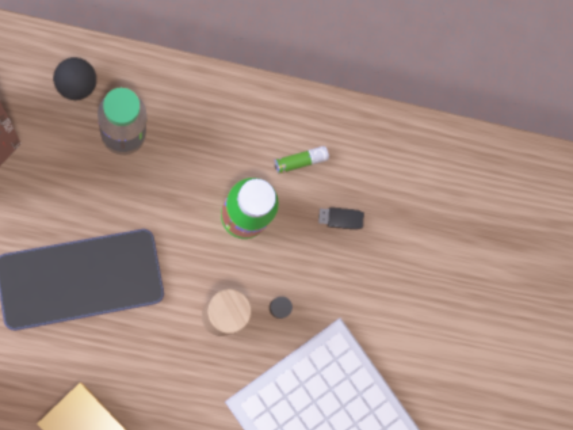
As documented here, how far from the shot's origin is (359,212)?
0.943m

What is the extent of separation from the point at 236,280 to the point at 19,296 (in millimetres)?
196

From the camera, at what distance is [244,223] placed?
33.67 inches

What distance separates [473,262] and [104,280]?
348 mm

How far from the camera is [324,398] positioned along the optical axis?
90.2cm

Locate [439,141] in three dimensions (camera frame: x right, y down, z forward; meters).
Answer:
(0.148, -0.071, 0.973)

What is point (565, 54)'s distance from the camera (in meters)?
1.878

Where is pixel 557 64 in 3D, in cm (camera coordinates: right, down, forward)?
(50.4, -28.0, 187.3)

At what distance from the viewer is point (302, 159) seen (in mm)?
936

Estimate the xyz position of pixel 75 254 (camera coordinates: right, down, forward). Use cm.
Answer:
(-19.1, 3.6, 89.8)

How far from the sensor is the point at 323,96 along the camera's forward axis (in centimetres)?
96.3

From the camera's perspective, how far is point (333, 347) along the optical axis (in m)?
0.911

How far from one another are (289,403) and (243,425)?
46 millimetres

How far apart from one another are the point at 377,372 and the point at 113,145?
31.6 centimetres

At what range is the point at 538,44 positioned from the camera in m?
1.874

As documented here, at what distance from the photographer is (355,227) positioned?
0.940 metres
